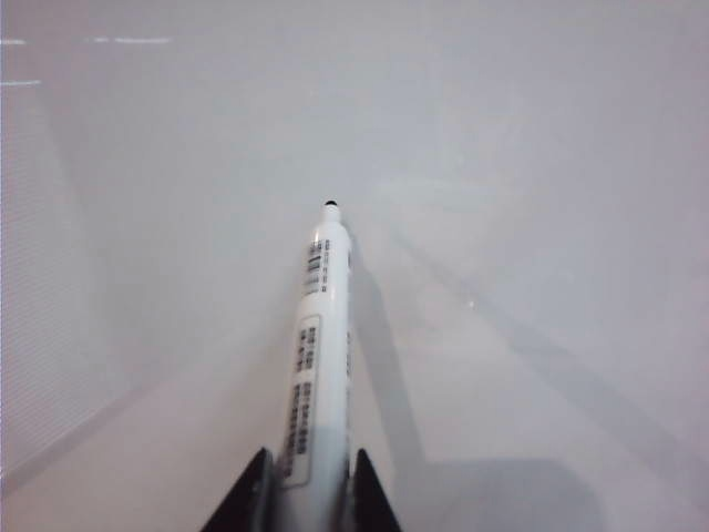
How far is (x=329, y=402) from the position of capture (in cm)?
10.2

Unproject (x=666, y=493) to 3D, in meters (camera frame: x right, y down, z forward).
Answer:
(0.112, 0.084, 0.185)

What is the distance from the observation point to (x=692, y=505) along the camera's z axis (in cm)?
18.2

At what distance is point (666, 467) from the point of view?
184 mm

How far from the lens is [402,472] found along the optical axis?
0.23 m

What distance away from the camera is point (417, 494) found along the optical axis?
9.09 inches

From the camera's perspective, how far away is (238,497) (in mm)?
81

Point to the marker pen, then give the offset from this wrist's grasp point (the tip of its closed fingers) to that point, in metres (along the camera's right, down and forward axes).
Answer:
(316, 367), offset (-0.001, -0.015, 0.011)

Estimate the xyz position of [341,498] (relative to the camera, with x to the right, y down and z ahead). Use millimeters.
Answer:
(-3, 41, 88)

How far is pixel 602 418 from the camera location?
190 millimetres

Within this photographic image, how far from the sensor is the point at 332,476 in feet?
0.29
